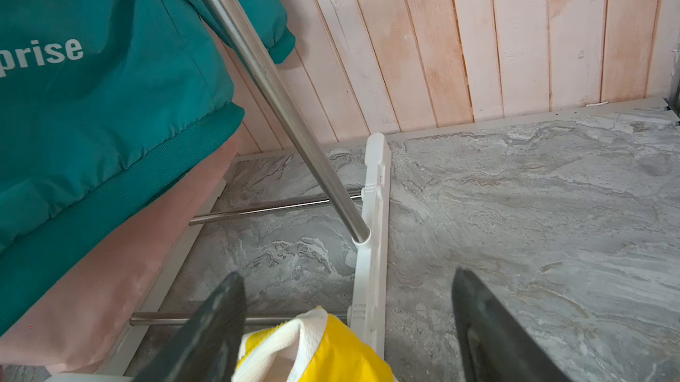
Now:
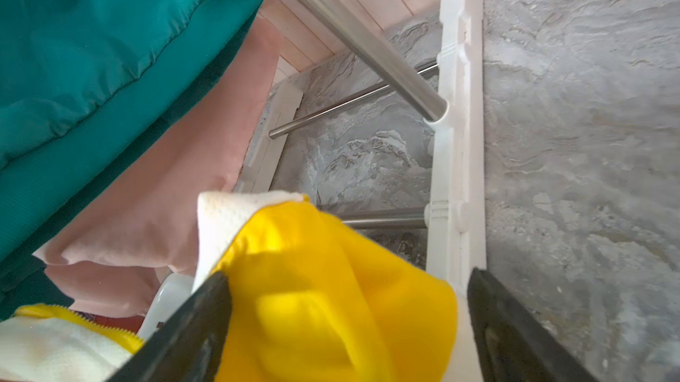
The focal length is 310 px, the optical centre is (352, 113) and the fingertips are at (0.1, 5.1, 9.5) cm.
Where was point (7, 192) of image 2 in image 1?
[9, 272]
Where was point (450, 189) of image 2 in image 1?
[367, 296]
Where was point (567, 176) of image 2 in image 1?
[436, 292]
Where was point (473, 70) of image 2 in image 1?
[384, 205]
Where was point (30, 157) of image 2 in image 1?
[29, 238]
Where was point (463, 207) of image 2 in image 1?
[374, 310]
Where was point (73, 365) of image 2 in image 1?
out of view
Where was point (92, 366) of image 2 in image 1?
out of view
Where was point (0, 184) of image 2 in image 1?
[4, 264]
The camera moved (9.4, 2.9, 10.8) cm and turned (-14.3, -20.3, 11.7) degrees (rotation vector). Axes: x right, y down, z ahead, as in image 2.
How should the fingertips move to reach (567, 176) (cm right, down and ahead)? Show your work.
Same point in image 1: (436, 292)
Lens distortion: small, but non-square pixels can throw off triangulation
Depth ≈ 22.5 cm
Right of the camera ≈ 15.7 cm
Down from the camera ≈ 4.3 cm
From the fingertips = (right, down, depth) − fingertips = (15.7, 4.3, 22.5) − (0.1, 5.1, 9.5) = (15.6, -0.8, 13.0) cm
If I closed now, would that point be between the fingertips? no
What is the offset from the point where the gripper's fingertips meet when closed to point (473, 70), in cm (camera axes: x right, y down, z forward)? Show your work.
Same point in image 1: (384, 205)
Lens distortion: small, but non-square pixels can throw off triangulation
Depth ≈ 31.0 cm
Right of the camera ≈ 12.1 cm
Down from the camera ≈ -4.0 cm
From the fingertips = (right, down, depth) − fingertips = (12.1, -4.0, 31.0) − (0.1, 5.1, 9.5) = (12.0, -9.1, 21.5) cm
If I closed now, would that point be between the fingertips? no
